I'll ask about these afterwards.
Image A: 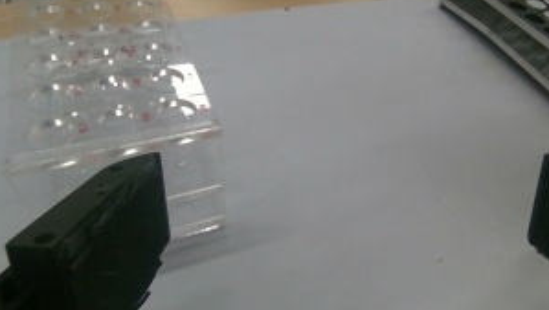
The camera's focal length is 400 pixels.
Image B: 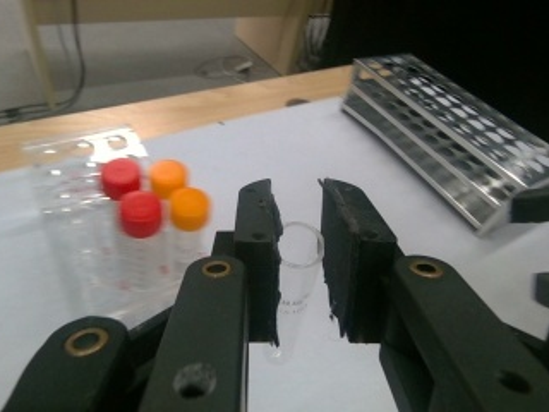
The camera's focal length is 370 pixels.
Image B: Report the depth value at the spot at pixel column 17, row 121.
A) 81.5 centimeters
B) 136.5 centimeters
B
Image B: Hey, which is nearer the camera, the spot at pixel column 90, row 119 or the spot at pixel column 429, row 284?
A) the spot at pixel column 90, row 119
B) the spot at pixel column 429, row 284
B
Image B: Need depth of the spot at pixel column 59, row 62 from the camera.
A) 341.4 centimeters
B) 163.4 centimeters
B
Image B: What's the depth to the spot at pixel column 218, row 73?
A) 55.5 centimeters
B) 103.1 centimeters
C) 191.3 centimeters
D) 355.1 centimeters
C
